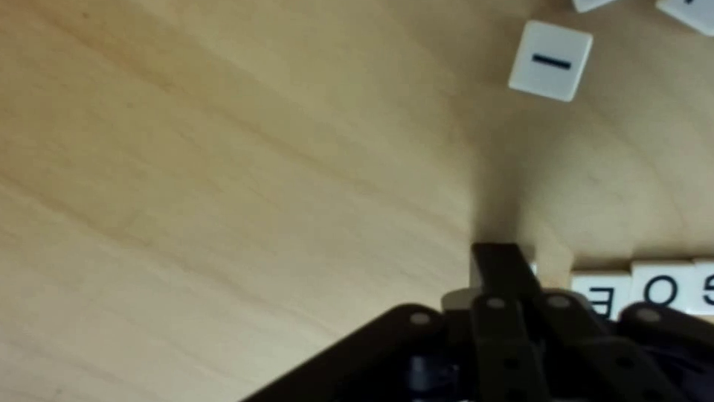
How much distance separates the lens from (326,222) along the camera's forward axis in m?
0.173

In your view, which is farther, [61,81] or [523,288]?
[61,81]

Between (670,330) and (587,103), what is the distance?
7.2cm

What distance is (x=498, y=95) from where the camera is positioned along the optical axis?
15.6cm

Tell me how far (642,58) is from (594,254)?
0.199 feet

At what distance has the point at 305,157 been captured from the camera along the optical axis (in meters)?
0.167

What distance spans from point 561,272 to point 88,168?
152mm

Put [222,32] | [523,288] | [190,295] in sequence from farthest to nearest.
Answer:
[190,295] → [222,32] → [523,288]

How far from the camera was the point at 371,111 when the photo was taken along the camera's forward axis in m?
0.161

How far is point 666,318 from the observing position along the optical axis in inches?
4.44

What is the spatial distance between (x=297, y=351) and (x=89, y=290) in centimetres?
7.2

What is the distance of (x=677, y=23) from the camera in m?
0.145

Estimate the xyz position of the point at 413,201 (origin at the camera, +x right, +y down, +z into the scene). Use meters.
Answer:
(0.018, 0.000, 0.169)

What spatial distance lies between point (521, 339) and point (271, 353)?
4.35 inches

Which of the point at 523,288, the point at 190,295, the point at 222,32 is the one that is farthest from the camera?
the point at 190,295

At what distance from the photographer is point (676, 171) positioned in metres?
0.157

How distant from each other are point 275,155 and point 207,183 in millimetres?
23

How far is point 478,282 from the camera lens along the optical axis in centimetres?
14.7

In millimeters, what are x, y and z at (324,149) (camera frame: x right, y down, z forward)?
(-10, -16, 166)

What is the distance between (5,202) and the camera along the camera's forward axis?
0.182 meters

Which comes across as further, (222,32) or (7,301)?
(7,301)

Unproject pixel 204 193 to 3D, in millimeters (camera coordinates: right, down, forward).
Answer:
(-47, -2, 175)
